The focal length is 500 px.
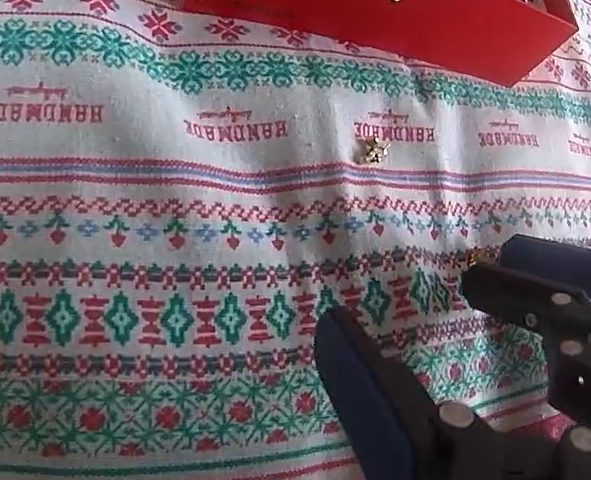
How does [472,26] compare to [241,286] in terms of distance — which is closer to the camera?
[241,286]

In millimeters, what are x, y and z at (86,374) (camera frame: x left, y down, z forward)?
(59, 41, 134)

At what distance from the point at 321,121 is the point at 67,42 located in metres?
0.098

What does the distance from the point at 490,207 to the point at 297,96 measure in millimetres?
102

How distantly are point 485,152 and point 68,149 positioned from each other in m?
0.180

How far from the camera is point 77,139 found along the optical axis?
148 mm

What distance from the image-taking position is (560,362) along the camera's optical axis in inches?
5.09

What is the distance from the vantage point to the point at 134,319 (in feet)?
0.480

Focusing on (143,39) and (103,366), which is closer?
(103,366)

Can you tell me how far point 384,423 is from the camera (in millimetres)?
87

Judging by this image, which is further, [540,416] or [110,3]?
[540,416]

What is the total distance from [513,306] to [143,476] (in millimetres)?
131

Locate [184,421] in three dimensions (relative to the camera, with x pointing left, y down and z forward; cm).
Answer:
(3.0, 5.5, 14.1)

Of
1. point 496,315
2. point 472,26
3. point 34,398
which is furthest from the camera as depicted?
point 472,26

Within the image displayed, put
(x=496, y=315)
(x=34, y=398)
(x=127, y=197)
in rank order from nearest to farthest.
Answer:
(x=34, y=398) → (x=127, y=197) → (x=496, y=315)

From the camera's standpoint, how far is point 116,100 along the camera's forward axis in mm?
152

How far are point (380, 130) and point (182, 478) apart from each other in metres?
0.148

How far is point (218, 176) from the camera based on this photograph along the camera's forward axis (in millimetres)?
169

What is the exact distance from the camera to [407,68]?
8.70 inches

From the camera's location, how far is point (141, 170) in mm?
155

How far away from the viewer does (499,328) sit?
20.0 cm

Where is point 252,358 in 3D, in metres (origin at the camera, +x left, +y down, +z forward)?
(0.013, 0.038, 0.158)

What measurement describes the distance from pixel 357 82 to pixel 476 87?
0.074 meters
